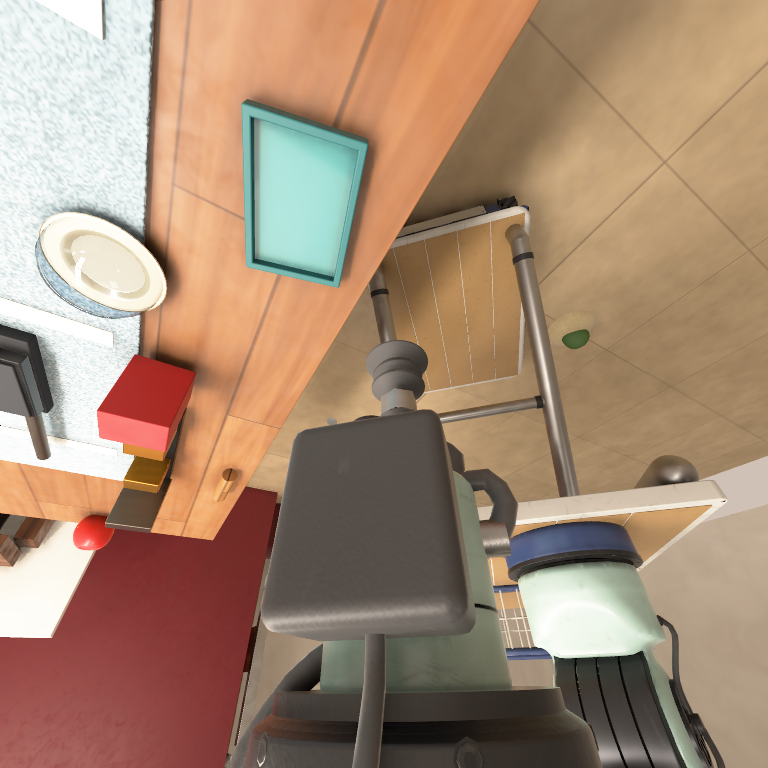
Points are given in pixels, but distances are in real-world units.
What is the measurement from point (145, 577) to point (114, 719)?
1.981 feet

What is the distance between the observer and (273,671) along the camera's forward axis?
2.801m

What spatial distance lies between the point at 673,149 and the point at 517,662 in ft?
16.339

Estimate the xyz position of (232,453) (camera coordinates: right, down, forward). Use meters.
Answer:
(-0.324, 0.149, 0.721)

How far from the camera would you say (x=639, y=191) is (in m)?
1.041

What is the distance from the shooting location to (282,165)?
1.027ft

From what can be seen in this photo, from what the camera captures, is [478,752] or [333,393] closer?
[478,752]

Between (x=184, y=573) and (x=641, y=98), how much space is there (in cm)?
294.2

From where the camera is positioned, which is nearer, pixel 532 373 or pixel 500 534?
pixel 500 534

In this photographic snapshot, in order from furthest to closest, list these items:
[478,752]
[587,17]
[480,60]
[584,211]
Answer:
1. [584,211]
2. [587,17]
3. [480,60]
4. [478,752]

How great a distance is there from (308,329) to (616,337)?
153.5 cm

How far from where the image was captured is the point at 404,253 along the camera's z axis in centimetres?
103.0

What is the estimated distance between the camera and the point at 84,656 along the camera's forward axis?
1684 millimetres

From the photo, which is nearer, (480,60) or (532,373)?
(480,60)

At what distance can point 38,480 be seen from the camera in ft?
2.617

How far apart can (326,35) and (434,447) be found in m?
0.343

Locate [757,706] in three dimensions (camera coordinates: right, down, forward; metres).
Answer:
(3.037, 2.623, 2.738)

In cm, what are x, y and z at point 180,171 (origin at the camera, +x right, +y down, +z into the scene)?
(-19.5, -20.3, 32.2)

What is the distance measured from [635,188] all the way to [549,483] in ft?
7.093

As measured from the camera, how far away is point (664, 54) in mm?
811

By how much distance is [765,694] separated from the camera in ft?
8.931

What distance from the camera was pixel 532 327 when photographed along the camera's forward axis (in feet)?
3.049

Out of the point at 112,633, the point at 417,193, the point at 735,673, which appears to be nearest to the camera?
the point at 417,193
